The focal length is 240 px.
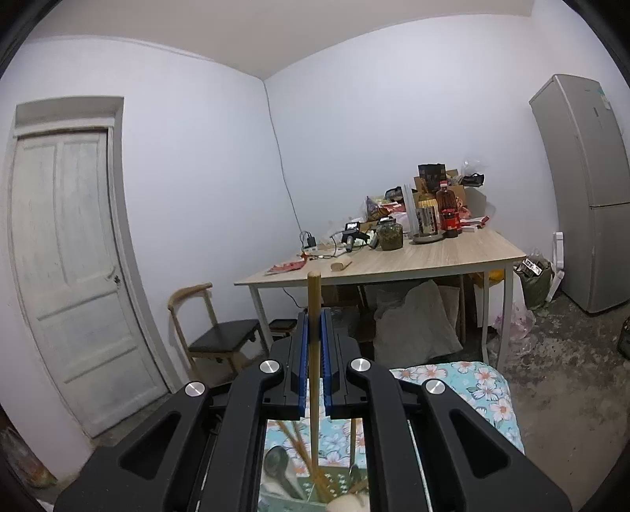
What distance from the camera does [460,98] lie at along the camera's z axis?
141.7 cm

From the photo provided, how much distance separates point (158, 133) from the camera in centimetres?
125.1

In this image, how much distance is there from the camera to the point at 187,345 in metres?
1.283

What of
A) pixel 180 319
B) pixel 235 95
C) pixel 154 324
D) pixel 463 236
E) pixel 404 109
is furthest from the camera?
pixel 235 95

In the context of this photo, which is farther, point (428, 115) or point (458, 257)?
point (428, 115)

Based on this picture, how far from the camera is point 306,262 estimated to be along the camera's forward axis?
1.300m

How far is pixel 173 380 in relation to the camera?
1.315 metres

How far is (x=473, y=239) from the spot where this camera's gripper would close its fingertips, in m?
1.033

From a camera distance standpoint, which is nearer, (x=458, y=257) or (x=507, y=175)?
(x=458, y=257)

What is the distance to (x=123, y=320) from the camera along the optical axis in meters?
1.198

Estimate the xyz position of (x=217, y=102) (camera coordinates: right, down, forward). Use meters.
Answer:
(-0.851, -1.423, 1.722)

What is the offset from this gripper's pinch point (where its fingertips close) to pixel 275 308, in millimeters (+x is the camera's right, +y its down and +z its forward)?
(-322, 390, 1951)

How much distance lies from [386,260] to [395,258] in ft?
0.129

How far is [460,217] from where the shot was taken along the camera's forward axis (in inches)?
50.08

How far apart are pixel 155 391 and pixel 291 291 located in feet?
4.933

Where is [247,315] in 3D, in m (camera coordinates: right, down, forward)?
(-0.500, 0.429, 1.801)

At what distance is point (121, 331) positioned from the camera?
1.172 metres

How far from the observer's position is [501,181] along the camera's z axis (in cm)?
145.7

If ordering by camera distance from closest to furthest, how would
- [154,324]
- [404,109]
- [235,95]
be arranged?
[154,324] < [404,109] < [235,95]

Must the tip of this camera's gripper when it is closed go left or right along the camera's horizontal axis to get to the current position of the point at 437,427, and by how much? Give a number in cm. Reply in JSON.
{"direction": "right", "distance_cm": 3.5}

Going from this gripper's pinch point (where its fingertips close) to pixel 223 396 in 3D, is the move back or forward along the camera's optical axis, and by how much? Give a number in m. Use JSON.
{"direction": "back", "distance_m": 0.059}

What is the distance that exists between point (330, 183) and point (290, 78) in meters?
1.369

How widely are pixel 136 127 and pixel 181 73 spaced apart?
0.760 m

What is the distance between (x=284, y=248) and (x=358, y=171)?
100.0cm

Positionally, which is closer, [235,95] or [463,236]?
[463,236]

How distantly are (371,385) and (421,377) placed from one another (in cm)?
54.7

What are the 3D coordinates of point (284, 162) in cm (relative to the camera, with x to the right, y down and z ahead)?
(-28.8, -103.1, 241.5)
